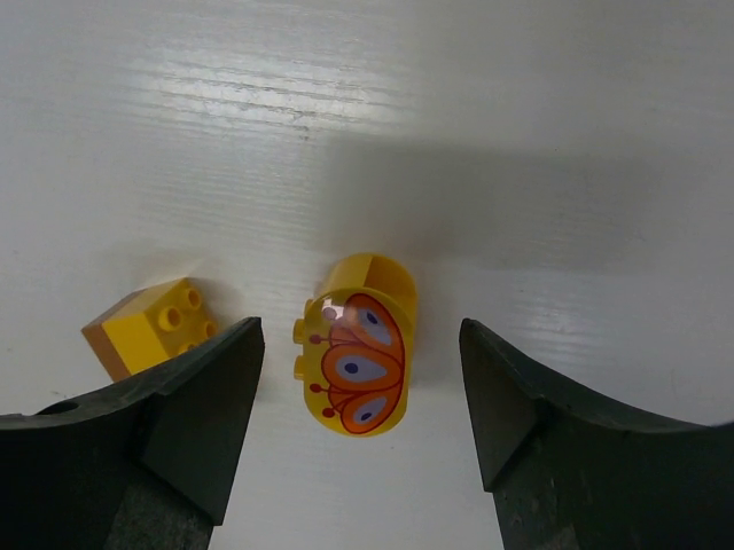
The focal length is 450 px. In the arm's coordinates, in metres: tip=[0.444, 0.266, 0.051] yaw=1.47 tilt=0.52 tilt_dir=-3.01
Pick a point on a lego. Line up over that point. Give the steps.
Lego: at (356, 331)
Where the gripper would land: (359, 328)
Offset right in the picture ≈ -0.001 m
Offset up in the picture ≈ -0.001 m
Picture right, in the arm's axes = (cos(yaw), sin(yaw)) = (cos(1.47), sin(1.47)) = (0.101, 0.995)
Picture up, in the arm's axes = (-sin(yaw), cos(yaw)) = (-0.995, 0.101)
Move = offset right × picture right + offset up × picture up = -0.001 × (0.101, 0.995) + (-0.001) × (-0.995, 0.101) = (0.001, -0.001) m
Goal = tip + move = (0.444, 0.266) + (0.001, -0.001) = (0.445, 0.265) m
Distance to move = √(0.001² + (-0.001)²) = 0.001 m
Already lined up (within 0.02 m)? 0.001 < 0.02, so yes
